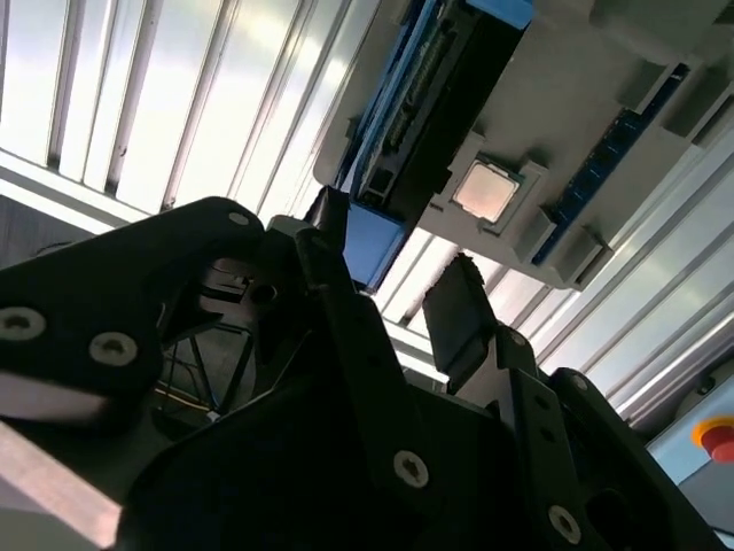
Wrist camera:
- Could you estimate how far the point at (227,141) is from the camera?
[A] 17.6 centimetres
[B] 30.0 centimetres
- [B] 30.0 centimetres
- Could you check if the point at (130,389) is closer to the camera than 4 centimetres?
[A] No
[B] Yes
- [A] No
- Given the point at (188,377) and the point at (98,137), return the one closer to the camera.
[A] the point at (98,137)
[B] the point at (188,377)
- [A] the point at (98,137)
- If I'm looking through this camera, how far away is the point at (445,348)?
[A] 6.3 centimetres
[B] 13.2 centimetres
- [B] 13.2 centimetres
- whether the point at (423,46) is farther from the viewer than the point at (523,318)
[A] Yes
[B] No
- [B] No
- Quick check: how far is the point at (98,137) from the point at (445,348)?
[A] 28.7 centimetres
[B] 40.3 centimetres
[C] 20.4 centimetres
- [A] 28.7 centimetres
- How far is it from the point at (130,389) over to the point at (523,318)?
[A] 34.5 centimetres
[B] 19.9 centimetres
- [A] 34.5 centimetres
